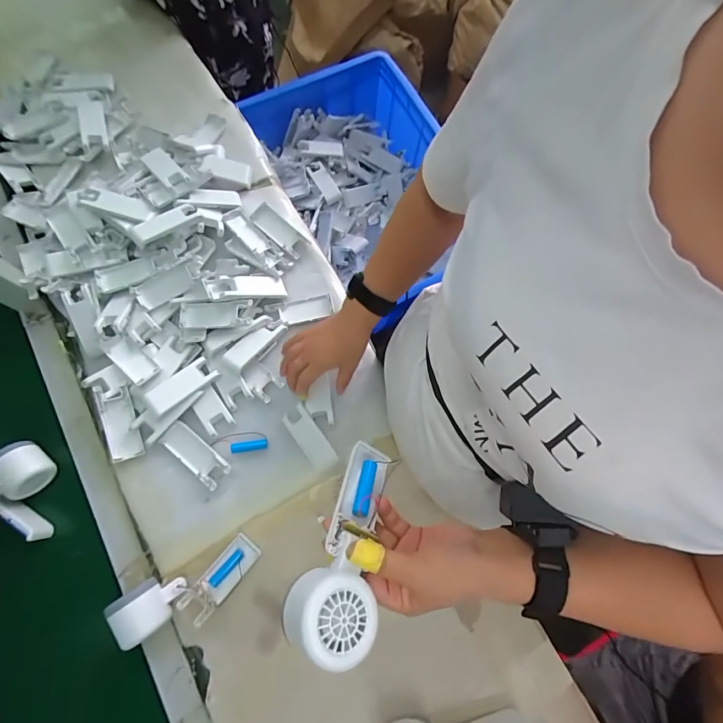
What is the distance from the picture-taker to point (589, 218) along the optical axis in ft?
0.618

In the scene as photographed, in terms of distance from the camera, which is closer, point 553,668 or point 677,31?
point 677,31

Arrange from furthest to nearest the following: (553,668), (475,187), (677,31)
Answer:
(553,668) → (475,187) → (677,31)

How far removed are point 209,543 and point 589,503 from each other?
463mm

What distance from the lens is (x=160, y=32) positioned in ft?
2.217

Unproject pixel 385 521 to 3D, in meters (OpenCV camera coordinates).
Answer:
(0.022, 0.146, 0.352)

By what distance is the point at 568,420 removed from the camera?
21.4cm

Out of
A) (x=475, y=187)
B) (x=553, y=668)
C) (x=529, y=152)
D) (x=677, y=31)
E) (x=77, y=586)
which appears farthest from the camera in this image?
(x=77, y=586)

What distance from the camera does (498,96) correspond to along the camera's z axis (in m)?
0.234

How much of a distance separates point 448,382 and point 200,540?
0.388 meters

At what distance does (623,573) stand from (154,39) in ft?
3.252

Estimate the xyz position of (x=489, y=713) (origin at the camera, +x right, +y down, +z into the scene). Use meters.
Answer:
(0.157, 0.431, 0.475)

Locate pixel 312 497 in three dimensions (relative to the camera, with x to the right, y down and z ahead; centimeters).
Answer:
(-6.7, 18.9, 53.7)

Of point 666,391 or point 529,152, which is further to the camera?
point 529,152

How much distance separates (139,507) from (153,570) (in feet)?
0.267

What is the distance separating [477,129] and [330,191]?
0.630 metres

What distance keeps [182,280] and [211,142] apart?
0.252 m

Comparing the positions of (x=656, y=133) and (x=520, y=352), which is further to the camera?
(x=520, y=352)

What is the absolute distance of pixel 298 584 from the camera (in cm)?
29.3

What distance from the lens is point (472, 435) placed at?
337 mm

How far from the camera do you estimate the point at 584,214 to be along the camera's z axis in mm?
190

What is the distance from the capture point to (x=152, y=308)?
1.826 feet

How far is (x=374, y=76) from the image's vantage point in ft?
2.697
